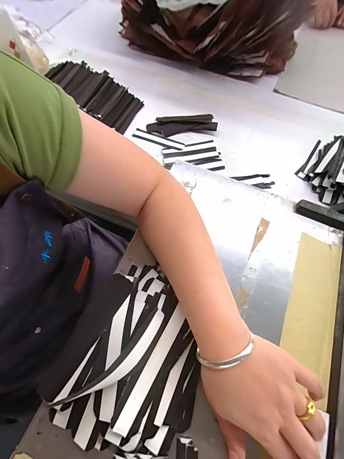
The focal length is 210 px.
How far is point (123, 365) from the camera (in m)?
0.195
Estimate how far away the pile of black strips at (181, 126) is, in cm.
57.4
